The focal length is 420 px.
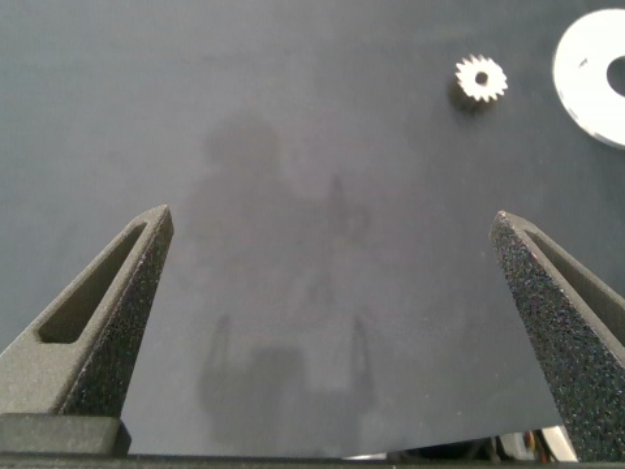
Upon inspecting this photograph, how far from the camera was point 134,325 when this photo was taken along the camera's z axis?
0.094 meters

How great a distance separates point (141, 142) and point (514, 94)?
1.113 ft

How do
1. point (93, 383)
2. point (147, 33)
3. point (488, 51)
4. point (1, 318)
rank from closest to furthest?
1. point (93, 383)
2. point (1, 318)
3. point (147, 33)
4. point (488, 51)

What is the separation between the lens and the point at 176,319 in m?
0.325

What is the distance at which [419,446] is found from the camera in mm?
324

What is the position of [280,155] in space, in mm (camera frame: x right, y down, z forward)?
(-28, -68, 362)

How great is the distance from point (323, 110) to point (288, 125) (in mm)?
35

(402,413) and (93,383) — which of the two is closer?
(93,383)

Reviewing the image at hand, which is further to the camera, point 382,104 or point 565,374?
point 382,104

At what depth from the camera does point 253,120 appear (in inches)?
14.40

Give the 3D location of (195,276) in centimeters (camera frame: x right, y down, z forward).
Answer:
(-9.3, 3.4, 33.3)

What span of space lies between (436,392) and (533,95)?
0.282m

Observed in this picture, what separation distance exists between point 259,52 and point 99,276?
0.337 m

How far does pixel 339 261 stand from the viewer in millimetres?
347

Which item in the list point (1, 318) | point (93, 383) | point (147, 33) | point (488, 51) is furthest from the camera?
point (488, 51)

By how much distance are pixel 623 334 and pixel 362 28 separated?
0.376m

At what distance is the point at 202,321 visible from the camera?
0.327 meters

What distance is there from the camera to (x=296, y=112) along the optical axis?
0.371 m

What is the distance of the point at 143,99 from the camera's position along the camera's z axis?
359mm

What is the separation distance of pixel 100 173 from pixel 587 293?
34.7cm

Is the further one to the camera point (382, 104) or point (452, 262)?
point (382, 104)

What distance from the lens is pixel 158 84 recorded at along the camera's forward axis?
0.364 m

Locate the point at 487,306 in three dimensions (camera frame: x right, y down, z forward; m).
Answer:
(0.143, 0.059, 0.352)
